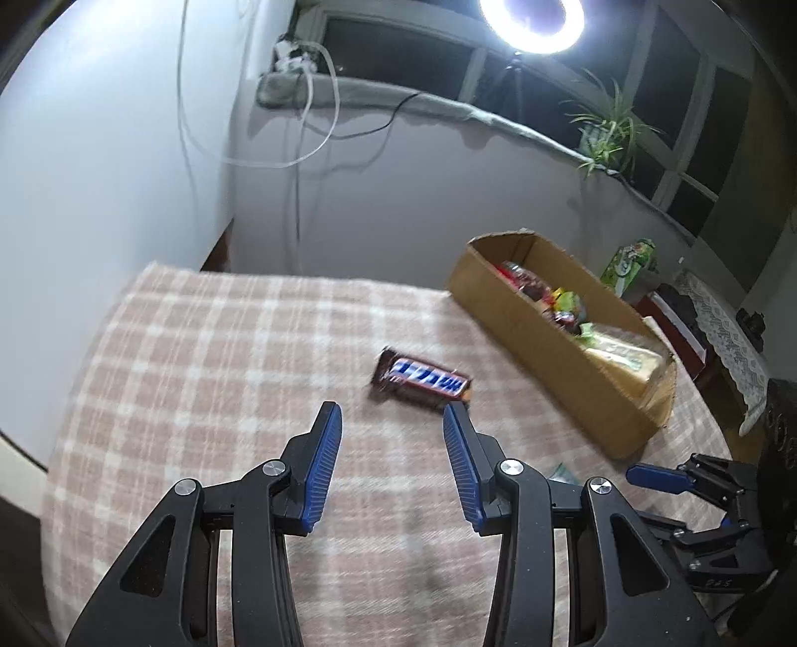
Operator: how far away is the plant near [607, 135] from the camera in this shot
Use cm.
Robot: The depth is 48.1 centimetres.
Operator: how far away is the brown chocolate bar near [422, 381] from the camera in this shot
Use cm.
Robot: The depth is 20.7 centimetres.
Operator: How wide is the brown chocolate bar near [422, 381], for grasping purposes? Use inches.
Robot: I'd put it at 1.2 inches.
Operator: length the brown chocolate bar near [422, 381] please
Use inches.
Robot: It comes to about 2.7 inches.
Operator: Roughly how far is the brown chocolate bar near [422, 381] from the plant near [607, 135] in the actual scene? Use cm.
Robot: I'd say 75.2 centimetres.
